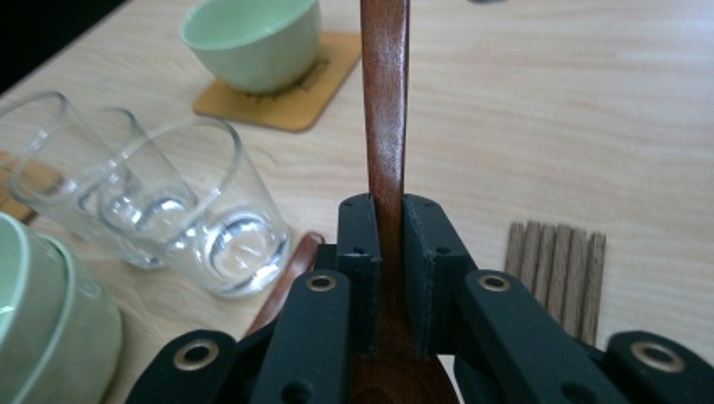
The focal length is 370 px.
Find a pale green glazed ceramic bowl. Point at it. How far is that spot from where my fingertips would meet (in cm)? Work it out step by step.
Where the fingertips would meet: at (384, 223), depth ≈ 11.2 cm
Pale green glazed ceramic bowl: at (241, 46), depth ≈ 26.8 cm
Ahead = object depth - fingertip depth = 26.8 - 11.2 = 15.6 cm
Right of the fingertips ≈ -9.3 cm
Down from the fingertips ≈ -12.1 cm
Straight-line distance = √(ahead² + right² + down²) = √(15.6² + (-9.3)² + (-12.1)²) = 21.8 cm
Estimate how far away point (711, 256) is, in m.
0.179
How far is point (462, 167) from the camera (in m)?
0.243
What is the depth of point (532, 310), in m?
0.060
